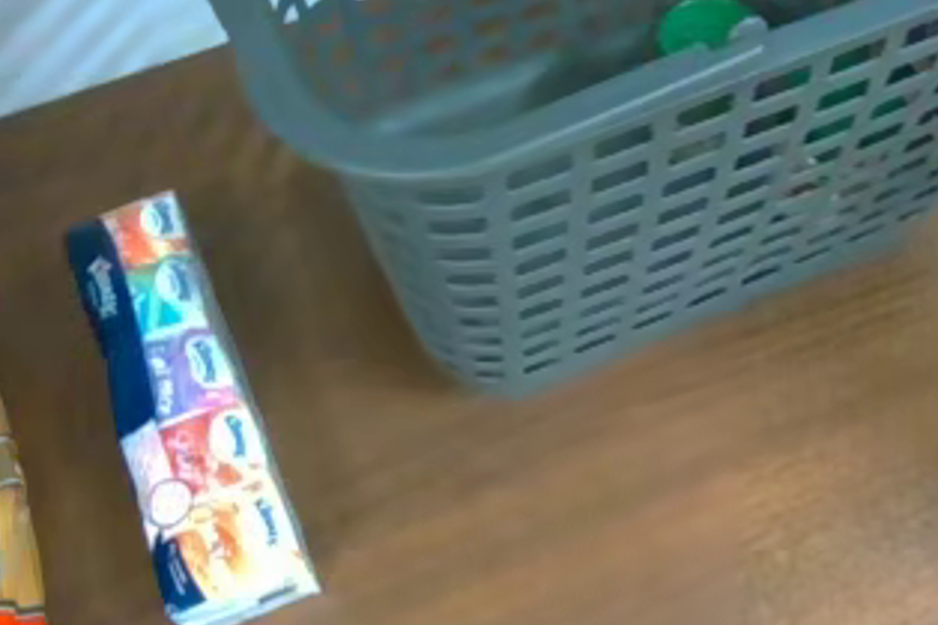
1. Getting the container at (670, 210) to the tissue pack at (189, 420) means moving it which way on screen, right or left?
left
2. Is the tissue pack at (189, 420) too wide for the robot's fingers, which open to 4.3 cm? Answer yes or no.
yes
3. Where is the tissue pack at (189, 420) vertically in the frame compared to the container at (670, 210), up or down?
down
